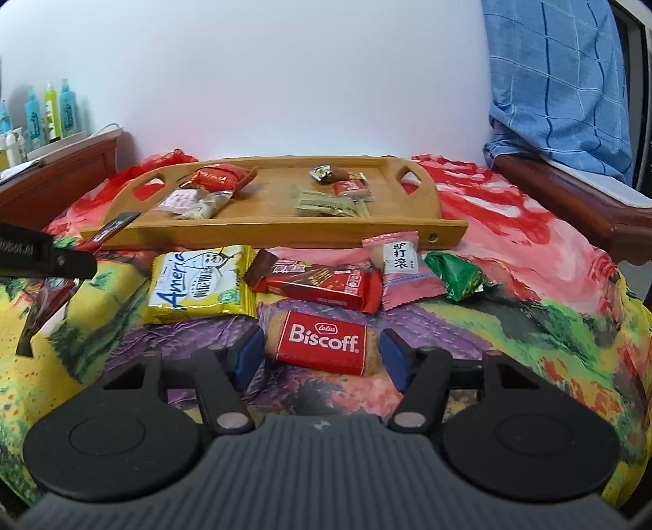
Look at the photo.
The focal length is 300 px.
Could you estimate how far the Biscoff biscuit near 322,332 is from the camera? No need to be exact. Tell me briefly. It's roughly 168 mm from the lens.
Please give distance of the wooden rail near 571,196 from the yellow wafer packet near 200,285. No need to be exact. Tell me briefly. Estimated: 531 mm.
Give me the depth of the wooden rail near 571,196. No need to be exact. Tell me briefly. 364 mm from the camera.
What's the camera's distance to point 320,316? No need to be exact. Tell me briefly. Depth: 191 mm.
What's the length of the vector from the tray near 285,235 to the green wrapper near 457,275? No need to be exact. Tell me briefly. I get 137 mm.
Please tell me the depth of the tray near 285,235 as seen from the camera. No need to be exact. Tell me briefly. The tray near 285,235 sits about 247 mm away.
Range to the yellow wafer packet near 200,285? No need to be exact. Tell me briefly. Its depth is about 198 mm.
